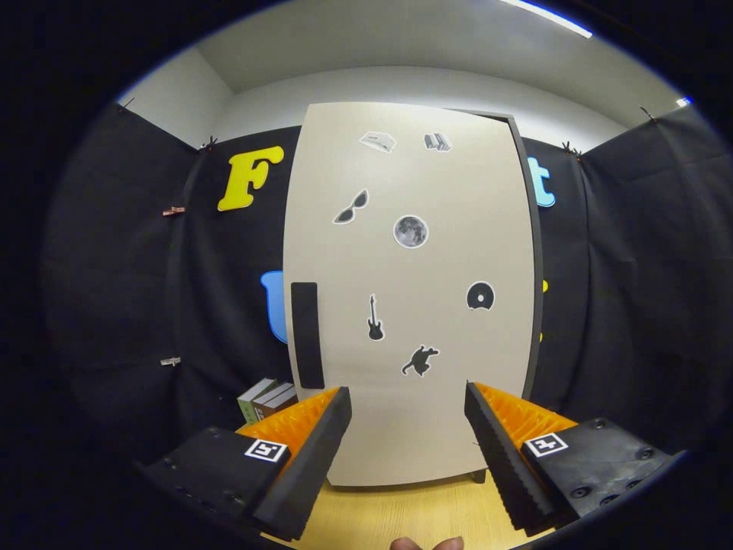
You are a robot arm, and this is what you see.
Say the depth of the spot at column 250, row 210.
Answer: The spot at column 250, row 210 has a depth from the camera of 68.8 cm.
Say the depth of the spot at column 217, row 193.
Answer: The spot at column 217, row 193 has a depth from the camera of 70.6 cm.
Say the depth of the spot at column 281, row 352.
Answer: The spot at column 281, row 352 has a depth from the camera of 65.2 cm.
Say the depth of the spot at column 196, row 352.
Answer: The spot at column 196, row 352 has a depth from the camera of 63.5 cm.
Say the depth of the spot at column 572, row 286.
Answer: The spot at column 572, row 286 has a depth from the camera of 67.0 cm.
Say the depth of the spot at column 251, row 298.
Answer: The spot at column 251, row 298 has a depth from the camera of 66.8 cm.
